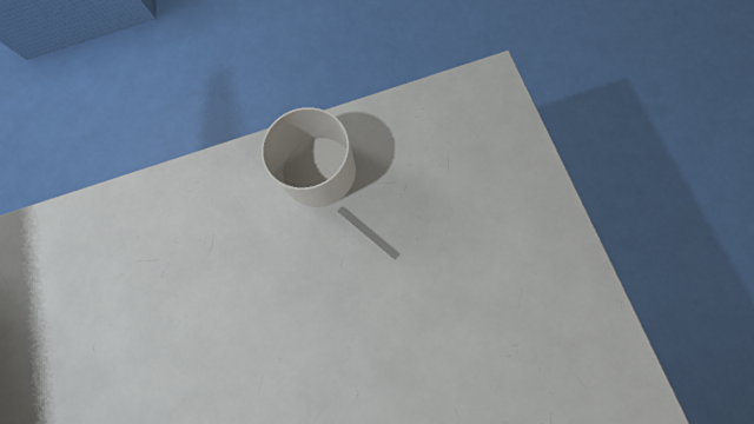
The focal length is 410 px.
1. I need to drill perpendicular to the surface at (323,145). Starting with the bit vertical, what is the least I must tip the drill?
1 degree
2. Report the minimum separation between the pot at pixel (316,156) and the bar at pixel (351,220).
1.1 cm
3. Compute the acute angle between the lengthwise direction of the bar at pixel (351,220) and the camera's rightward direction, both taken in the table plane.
41 degrees
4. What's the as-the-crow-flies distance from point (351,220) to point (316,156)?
11.1 cm
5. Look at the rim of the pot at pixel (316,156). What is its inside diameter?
10.5 cm
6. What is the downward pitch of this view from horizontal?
74 degrees
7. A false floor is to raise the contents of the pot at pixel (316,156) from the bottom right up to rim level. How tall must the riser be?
8.1 cm
